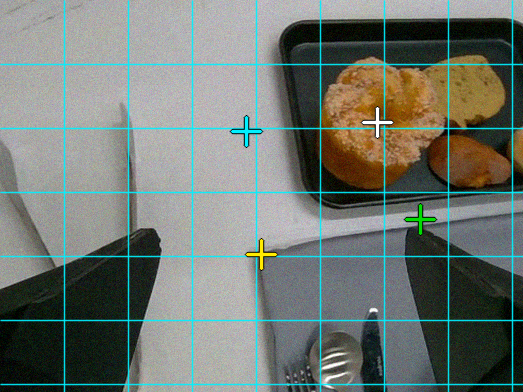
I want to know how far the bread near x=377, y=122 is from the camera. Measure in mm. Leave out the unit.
383
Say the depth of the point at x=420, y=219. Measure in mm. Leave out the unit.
426
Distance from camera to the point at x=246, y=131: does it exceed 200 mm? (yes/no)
yes
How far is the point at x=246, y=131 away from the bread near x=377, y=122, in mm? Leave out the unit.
144
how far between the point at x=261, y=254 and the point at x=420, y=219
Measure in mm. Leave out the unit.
173
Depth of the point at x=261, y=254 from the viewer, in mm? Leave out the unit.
391
